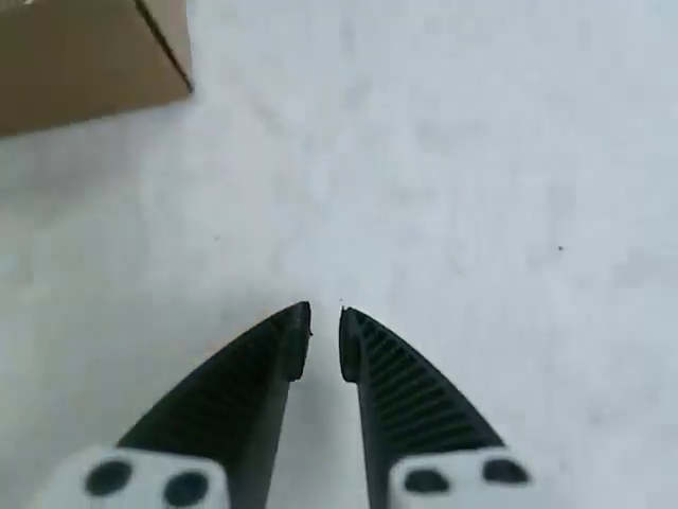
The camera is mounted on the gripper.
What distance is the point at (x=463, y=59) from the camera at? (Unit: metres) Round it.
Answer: 0.18 m
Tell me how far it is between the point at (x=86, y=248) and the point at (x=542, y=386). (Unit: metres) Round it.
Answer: 0.16 m
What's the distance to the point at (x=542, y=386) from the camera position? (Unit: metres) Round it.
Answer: 0.15 m
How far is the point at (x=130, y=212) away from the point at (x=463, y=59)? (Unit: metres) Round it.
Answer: 0.13 m
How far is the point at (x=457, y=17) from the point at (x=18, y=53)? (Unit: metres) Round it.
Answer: 0.15 m
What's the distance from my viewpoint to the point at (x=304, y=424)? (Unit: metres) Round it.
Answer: 0.15 m
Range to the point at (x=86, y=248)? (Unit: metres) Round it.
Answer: 0.17 m
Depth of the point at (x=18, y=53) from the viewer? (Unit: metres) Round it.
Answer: 0.13 m
